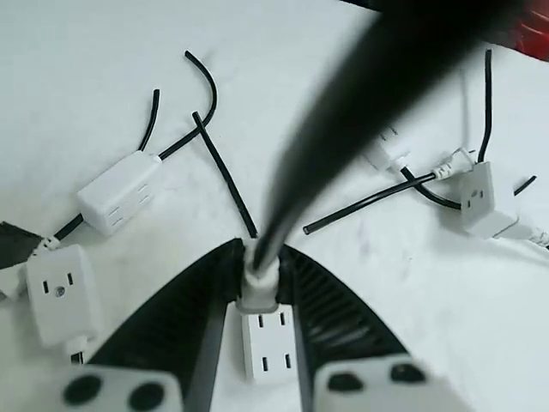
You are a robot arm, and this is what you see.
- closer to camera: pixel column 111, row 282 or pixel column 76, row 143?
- pixel column 111, row 282
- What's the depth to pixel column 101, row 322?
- 21.1 cm
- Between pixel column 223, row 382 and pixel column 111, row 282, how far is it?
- 8.7 cm
